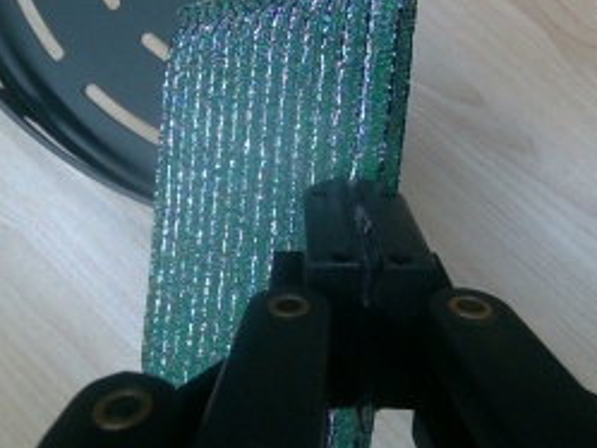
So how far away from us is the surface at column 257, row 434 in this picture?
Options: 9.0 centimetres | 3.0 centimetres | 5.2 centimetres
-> 5.2 centimetres
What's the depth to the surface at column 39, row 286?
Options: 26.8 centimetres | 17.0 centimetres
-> 26.8 centimetres
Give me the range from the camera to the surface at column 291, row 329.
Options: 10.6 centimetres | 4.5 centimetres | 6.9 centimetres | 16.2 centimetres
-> 6.9 centimetres
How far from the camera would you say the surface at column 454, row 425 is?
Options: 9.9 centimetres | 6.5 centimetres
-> 6.5 centimetres
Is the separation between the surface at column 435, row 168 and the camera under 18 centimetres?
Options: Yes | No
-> No
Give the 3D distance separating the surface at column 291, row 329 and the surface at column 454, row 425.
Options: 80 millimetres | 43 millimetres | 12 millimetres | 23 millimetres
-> 23 millimetres
